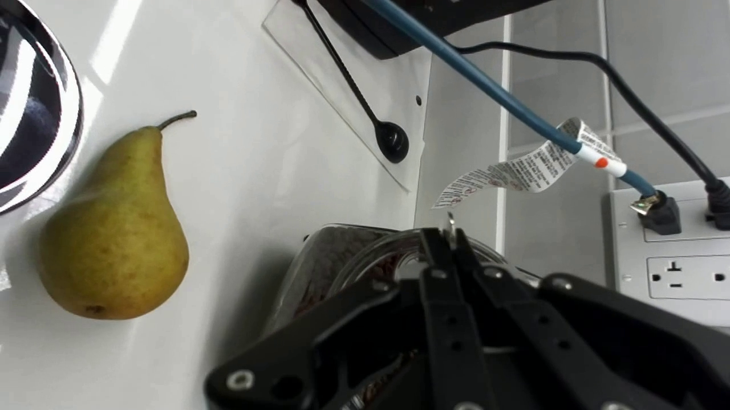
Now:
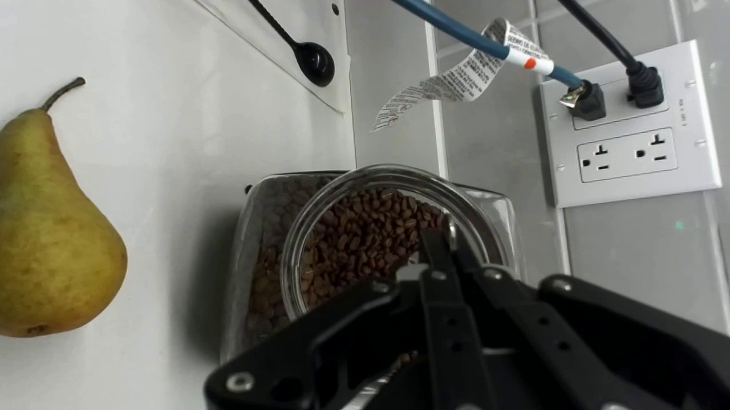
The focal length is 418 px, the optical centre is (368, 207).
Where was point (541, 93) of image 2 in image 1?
[611, 200]
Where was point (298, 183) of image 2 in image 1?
[355, 235]
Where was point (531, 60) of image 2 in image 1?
[603, 160]
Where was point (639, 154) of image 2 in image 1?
[717, 277]
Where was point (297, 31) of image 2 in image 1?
[382, 112]
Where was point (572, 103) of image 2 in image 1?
[644, 211]
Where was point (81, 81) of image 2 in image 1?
[193, 113]
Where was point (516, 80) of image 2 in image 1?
[587, 184]
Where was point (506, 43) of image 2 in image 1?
[579, 140]
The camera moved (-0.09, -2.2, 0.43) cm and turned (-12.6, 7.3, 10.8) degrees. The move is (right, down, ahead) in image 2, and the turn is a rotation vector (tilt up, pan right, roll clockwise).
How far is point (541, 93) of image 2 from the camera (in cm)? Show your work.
In image 1: (611, 200)
Lens distortion: small
With the camera's turn undone = (611, 200) rotated by (12.6, -7.3, -10.8) degrees = (538, 70)
Parallax in y = 70 - 93 = -23 px
Pixels from centre = 70 - 207 = -137 px
Depth = (focal length * move down - pixels from centre * move ahead) / parallax = (418 * (-2.2) - (-137) * 0.43) / (-23) = (-919.6 - (-58.91)) / (-23) = -860.69 / (-23) = 37.4 cm
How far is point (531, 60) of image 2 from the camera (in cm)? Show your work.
In image 1: (603, 160)
Lens distortion: small
With the camera's turn undone = (603, 160) rotated by (12.6, -7.3, -10.8) degrees = (528, 30)
Parallax in y = 30 - 60 = -30 px
Pixels from centre = 30 - 207 = -177 px
Depth = (focal length * move down - pixels from centre * move ahead) / parallax = (418 * (-2.2) - (-177) * 0.43) / (-30) = (-919.6 - (-76.11)) / (-30) = -843.49 / (-30) = 28.1 cm
